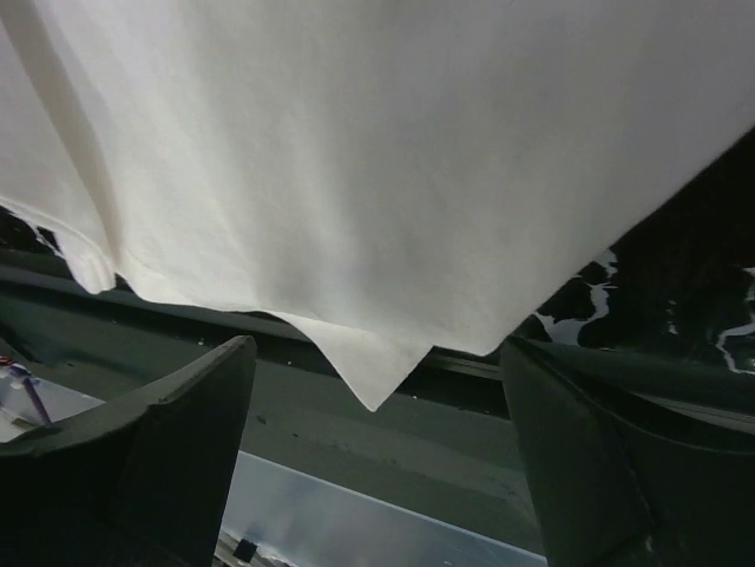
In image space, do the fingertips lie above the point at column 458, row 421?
yes
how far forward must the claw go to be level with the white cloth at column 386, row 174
0.009 m
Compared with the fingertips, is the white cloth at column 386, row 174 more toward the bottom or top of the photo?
top
